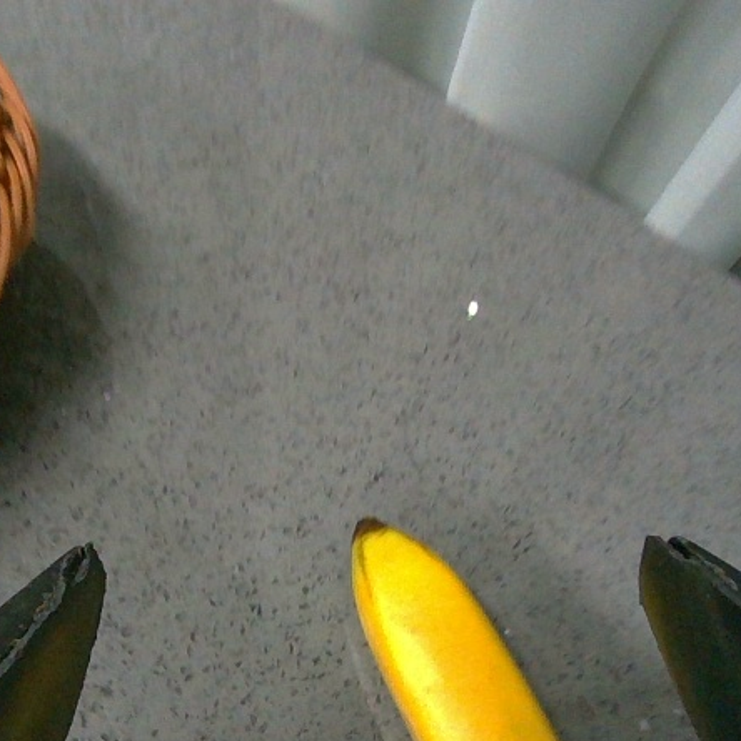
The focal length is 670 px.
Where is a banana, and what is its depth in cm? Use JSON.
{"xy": [476, 721], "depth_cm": 16.2}
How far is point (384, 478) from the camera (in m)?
0.23
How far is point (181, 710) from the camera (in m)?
0.19
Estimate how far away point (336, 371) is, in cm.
25.2
